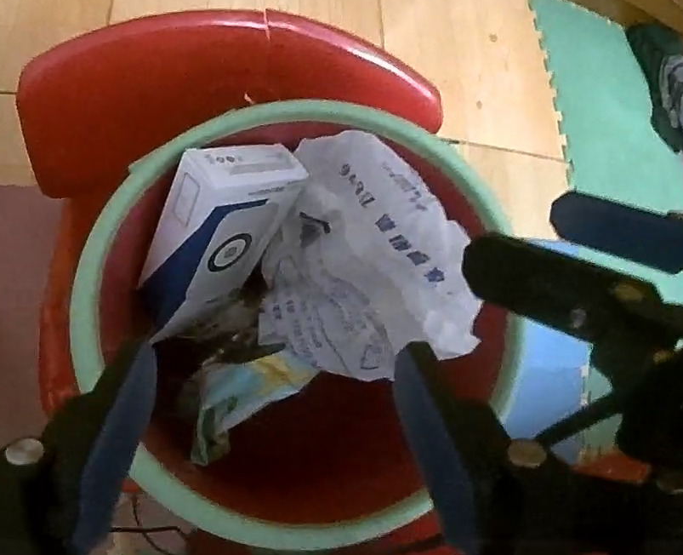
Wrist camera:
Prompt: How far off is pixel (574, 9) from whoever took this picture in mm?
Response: 1146 mm

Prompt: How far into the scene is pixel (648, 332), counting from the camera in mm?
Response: 92 mm

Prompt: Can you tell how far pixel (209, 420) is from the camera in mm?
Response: 305 mm

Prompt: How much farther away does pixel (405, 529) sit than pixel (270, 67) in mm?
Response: 300 mm

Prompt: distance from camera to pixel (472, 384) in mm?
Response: 292 mm

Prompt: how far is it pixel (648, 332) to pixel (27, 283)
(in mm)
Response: 711 mm

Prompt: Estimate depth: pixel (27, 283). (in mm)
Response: 614 mm

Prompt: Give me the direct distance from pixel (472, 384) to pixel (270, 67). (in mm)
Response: 222 mm

